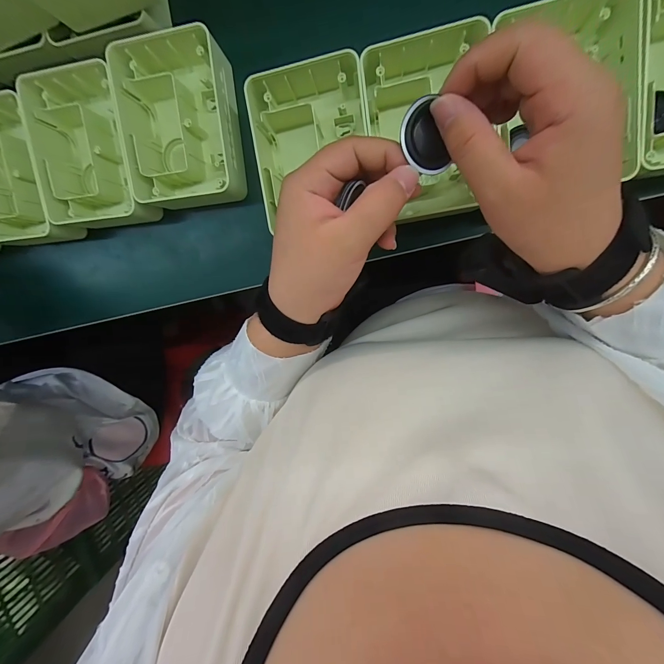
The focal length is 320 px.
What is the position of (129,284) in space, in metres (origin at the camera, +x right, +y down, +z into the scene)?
(-0.255, -0.060, 0.400)

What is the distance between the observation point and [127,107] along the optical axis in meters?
0.313

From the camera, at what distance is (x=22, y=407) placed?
41.4cm

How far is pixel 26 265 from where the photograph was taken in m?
0.414

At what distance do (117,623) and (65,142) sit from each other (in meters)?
0.452

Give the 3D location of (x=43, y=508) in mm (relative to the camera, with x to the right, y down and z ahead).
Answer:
(-475, 291, 523)

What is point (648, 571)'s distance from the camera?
0.421 ft

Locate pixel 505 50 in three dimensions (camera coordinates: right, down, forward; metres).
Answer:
(0.079, -0.128, 0.145)

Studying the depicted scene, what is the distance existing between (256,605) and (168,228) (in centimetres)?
36.6

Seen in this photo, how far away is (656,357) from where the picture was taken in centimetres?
20.4

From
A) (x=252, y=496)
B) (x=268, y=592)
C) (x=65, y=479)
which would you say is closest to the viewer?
(x=268, y=592)

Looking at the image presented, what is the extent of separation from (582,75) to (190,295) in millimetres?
399

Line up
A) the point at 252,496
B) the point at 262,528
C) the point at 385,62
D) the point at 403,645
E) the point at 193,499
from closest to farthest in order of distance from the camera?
1. the point at 403,645
2. the point at 262,528
3. the point at 252,496
4. the point at 193,499
5. the point at 385,62

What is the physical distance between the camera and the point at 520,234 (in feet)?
0.581

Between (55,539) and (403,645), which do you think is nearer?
(403,645)

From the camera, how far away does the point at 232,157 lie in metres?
0.316

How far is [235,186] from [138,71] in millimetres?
147

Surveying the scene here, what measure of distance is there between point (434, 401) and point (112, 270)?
0.410 m

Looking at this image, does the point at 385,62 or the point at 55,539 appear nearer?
the point at 385,62

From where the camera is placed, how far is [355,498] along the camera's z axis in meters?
0.174

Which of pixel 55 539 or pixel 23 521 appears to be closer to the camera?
pixel 23 521

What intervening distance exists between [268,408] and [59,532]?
23.05 inches

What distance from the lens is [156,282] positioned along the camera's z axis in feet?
1.290
